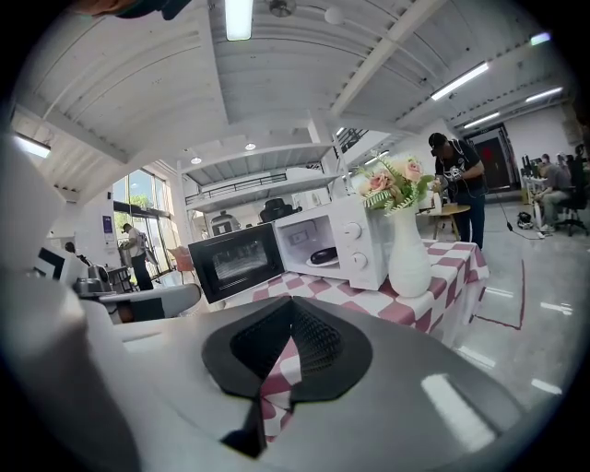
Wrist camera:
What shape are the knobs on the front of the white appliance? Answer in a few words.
Round
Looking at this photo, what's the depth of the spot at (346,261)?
Approx. 13.9 inches.
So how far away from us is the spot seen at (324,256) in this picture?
Approx. 18.0 inches.
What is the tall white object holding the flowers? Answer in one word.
Vase
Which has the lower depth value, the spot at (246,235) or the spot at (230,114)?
The spot at (246,235).
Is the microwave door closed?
No, the microwave door is open.
